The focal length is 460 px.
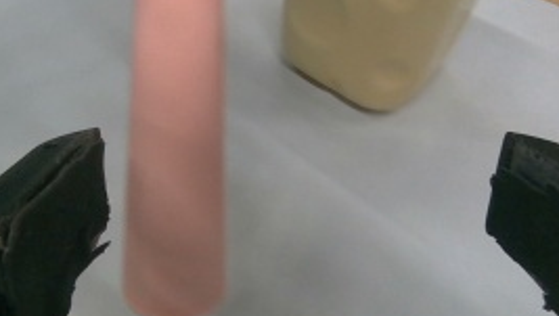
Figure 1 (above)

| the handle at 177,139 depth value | 5.0 in |
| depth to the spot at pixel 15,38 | 10.2 in |
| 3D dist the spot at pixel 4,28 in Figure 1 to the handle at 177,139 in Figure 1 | 8.3 in |
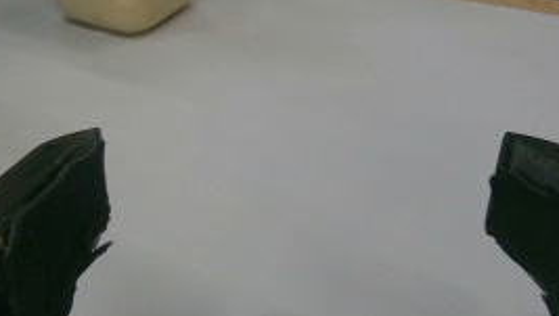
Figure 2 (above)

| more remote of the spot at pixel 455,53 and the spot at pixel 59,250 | the spot at pixel 455,53 |
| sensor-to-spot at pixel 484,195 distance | 8.3 in |
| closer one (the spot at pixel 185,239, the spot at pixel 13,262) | the spot at pixel 13,262 |
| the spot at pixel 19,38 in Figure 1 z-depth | 10.2 in |
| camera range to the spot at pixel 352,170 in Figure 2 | 8.6 in |
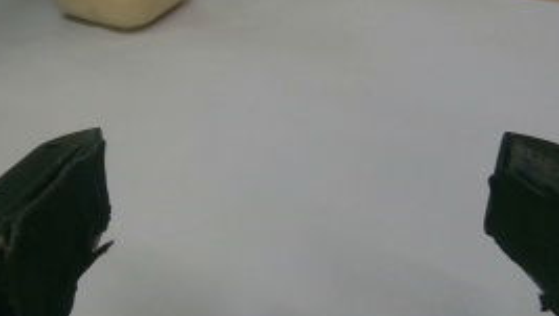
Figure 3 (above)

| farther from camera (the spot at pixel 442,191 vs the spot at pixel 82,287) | the spot at pixel 442,191 |
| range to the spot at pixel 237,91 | 10.1 in |
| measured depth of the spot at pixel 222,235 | 7.2 in |
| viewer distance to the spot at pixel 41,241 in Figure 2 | 2.7 in |
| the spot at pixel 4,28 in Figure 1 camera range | 10.4 in |
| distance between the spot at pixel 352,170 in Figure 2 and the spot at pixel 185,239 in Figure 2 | 3.3 in |
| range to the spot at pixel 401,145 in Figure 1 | 9.5 in |
